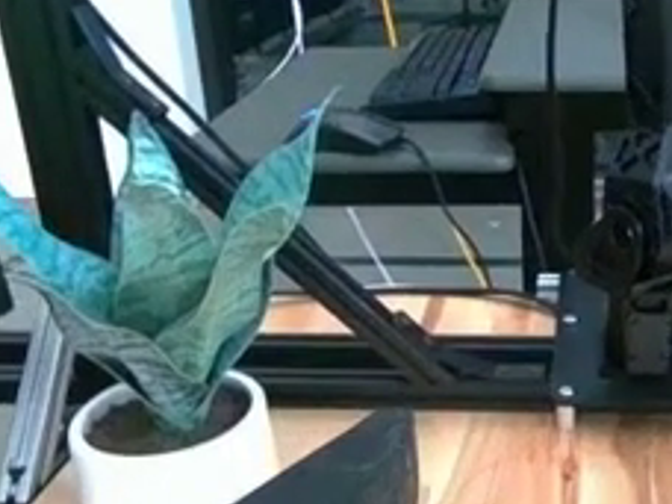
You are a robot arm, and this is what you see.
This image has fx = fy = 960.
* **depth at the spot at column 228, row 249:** 44 centimetres.
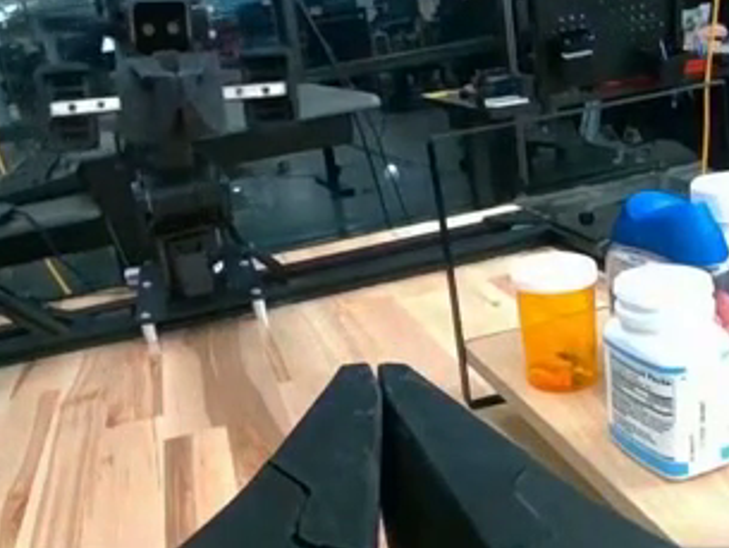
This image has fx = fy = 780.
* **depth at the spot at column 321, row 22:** 353 centimetres.
